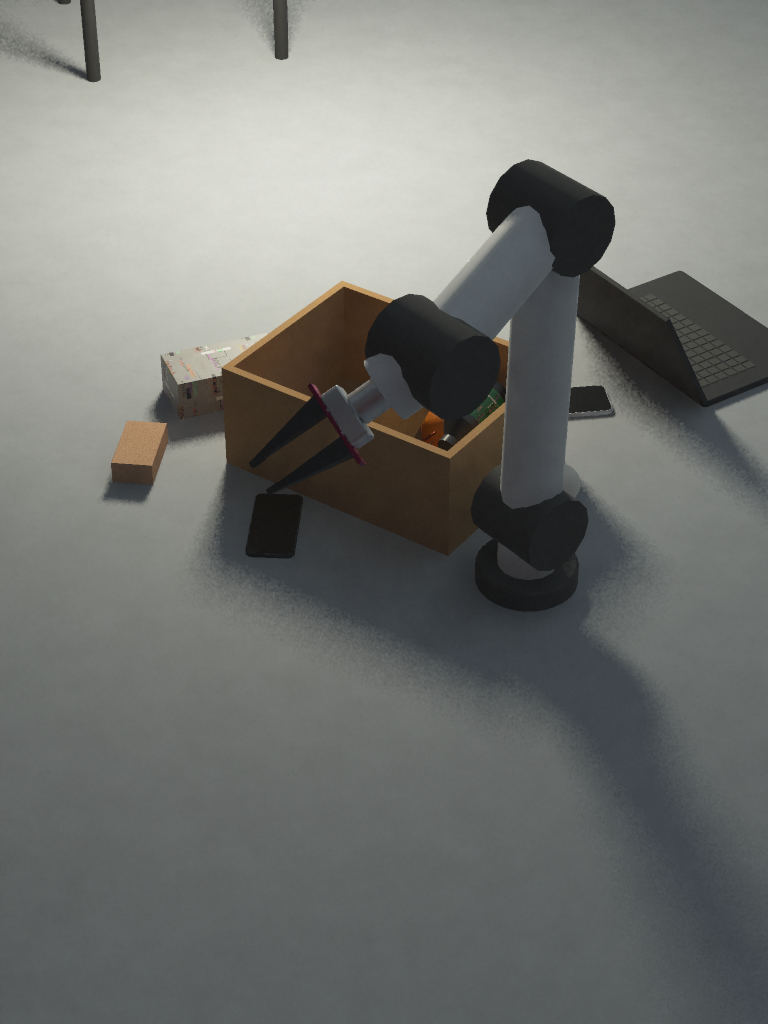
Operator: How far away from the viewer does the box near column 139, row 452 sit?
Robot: 331cm
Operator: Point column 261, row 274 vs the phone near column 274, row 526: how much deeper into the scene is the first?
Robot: 58cm
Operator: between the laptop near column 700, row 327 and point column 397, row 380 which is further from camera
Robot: the laptop near column 700, row 327
